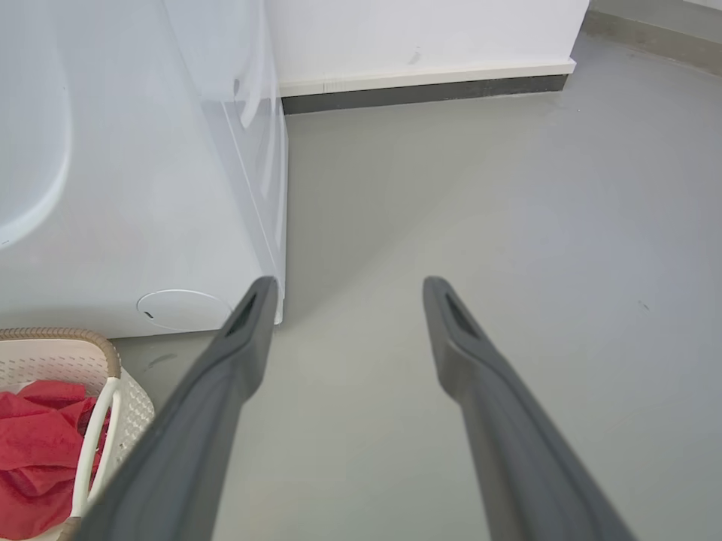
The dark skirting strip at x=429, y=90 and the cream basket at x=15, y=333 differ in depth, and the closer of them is the cream basket.
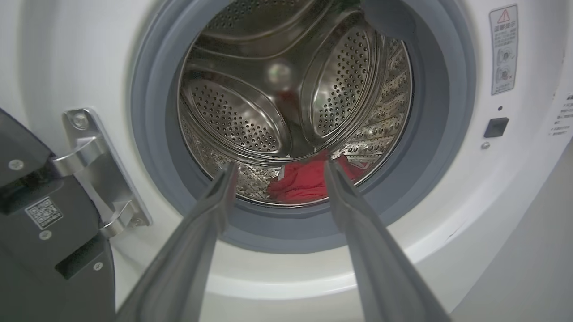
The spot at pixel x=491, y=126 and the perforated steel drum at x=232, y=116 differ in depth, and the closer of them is the spot at pixel x=491, y=126.
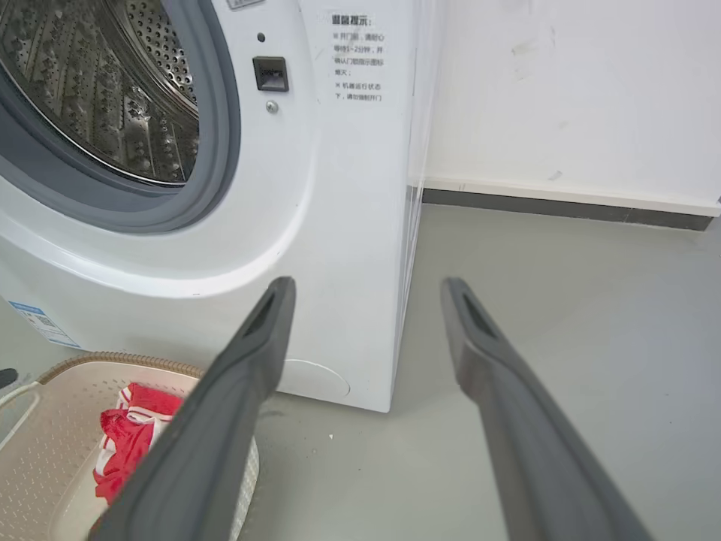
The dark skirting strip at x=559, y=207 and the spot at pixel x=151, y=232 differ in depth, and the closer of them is the spot at pixel x=151, y=232.
